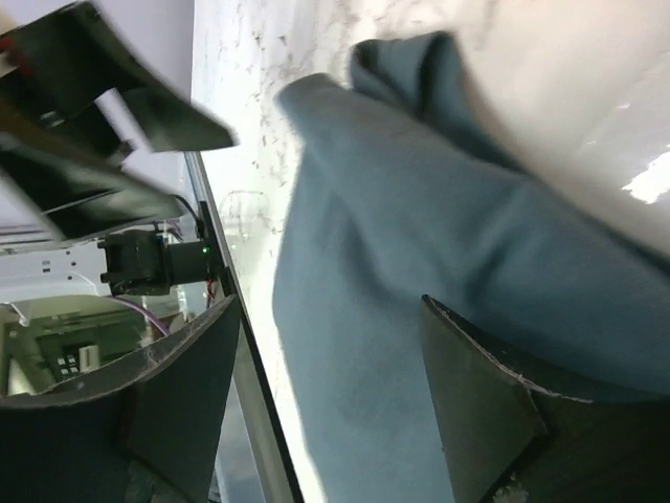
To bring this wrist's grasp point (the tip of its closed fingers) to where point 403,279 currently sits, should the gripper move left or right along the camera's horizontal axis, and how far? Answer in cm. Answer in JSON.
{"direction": "right", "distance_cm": 3.0}

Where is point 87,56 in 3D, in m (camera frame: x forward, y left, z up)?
(0.257, 0.156, 0.125)

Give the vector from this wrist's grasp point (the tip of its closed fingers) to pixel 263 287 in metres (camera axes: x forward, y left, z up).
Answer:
(0.281, 0.071, -0.016)

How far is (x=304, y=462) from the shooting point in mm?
382

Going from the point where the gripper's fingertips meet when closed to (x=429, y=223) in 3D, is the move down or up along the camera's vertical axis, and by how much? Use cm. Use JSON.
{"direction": "up", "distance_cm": 3.1}

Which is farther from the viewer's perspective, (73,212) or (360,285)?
(73,212)

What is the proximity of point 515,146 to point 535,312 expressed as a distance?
59 mm

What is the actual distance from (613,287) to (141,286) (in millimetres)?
554

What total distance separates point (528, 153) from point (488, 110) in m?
0.024

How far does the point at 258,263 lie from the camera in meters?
0.436

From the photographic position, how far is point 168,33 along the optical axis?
25.28 inches

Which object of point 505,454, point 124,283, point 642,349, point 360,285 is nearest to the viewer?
point 505,454

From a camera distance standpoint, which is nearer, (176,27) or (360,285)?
(360,285)

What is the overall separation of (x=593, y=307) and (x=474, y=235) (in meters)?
0.039

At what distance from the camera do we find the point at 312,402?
0.238 metres

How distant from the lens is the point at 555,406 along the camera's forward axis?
6.0cm

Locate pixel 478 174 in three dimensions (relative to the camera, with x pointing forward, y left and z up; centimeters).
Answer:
(12.9, -4.6, 2.5)

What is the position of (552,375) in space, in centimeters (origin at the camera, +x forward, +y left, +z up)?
(7.9, -4.3, -2.4)

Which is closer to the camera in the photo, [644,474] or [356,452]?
[644,474]

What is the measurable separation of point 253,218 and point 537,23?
1.113 ft

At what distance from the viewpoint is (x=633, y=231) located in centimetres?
11.2

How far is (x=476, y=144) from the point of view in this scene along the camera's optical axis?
0.498ft

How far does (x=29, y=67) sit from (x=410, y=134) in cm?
22.4

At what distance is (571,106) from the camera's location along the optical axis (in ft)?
0.405

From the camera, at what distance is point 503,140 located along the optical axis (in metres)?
0.147

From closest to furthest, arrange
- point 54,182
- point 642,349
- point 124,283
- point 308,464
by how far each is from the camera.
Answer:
point 642,349 < point 54,182 < point 308,464 < point 124,283

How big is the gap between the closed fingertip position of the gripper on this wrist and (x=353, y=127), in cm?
7.6
